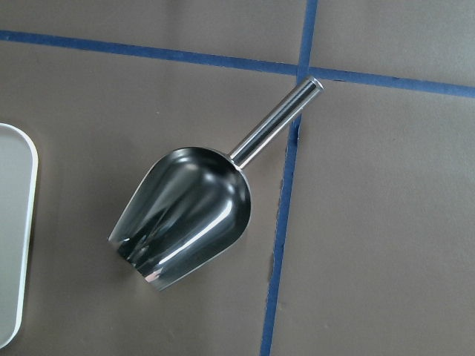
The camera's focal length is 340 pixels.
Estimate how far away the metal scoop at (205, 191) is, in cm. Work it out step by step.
Actual size ≈ 23.4 cm
Edges: (132, 265), (317, 80)
Apparent size = sqrt((317 - 132)^2 + (265 - 80)^2) = 262 px
Depth = focal length * actual size / apparent size = 340 * 23.4 / 262 = 30.4 cm
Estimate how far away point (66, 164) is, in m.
0.337
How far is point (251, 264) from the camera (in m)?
0.338
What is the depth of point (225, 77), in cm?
33.1
